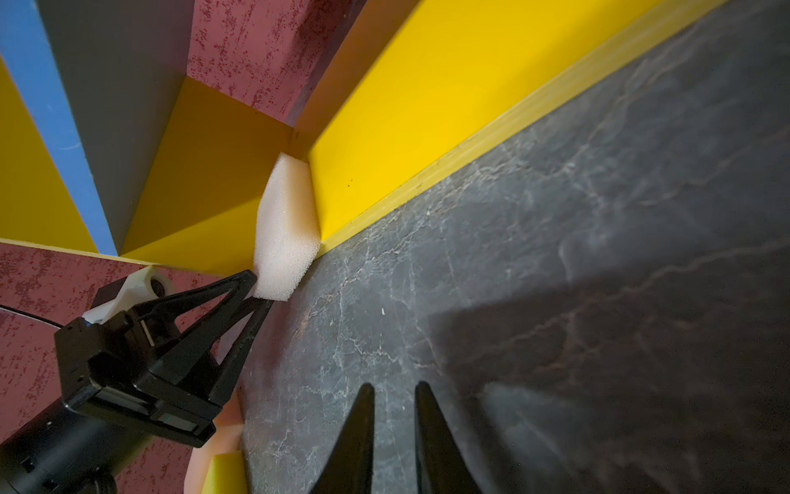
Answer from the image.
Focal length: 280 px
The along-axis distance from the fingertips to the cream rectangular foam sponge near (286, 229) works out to 12 centimeters.
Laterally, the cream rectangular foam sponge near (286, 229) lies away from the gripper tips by 7 centimeters to the left.
